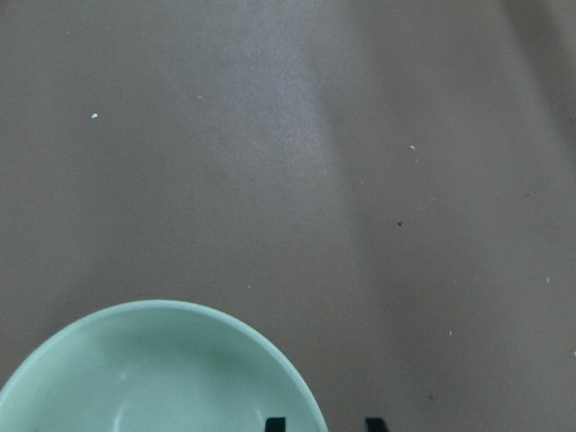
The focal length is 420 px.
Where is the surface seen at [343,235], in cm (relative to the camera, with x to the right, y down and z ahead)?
(2.9, 1.1, 22.2)

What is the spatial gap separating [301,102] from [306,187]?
0.051 meters

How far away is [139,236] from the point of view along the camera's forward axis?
22.6 centimetres

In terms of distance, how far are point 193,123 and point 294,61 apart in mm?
70

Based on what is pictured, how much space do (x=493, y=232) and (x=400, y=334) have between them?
0.073 m

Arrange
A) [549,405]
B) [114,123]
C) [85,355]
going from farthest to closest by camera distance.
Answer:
[114,123]
[549,405]
[85,355]

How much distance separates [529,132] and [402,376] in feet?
0.492

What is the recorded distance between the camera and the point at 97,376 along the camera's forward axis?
193 millimetres

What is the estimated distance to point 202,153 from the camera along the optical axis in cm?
23.5

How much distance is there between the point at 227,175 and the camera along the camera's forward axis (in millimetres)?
232

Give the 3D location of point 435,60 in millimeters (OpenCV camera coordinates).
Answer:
(85, -90, 242)

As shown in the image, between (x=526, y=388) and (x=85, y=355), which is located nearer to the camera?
(x=85, y=355)

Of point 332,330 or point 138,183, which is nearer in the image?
point 332,330

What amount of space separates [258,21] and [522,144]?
0.169 metres

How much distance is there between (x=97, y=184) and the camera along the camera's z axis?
23.3cm

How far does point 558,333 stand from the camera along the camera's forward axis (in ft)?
0.683

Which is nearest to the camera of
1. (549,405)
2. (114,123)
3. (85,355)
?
(85,355)

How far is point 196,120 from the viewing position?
9.44 inches

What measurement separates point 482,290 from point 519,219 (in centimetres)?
4.4

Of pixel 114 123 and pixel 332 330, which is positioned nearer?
pixel 332 330

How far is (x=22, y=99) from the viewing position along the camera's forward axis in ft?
0.809

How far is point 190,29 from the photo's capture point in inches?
9.95

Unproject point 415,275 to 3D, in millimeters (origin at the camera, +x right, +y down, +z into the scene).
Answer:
(66, 32, 217)
